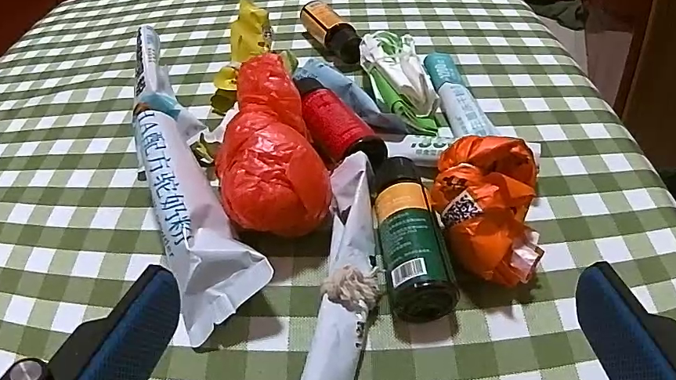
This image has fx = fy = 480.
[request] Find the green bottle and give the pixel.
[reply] x=414, y=247
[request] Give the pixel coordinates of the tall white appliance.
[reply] I don't see the tall white appliance anywhere in the frame.
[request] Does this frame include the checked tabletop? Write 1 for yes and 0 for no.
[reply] 1
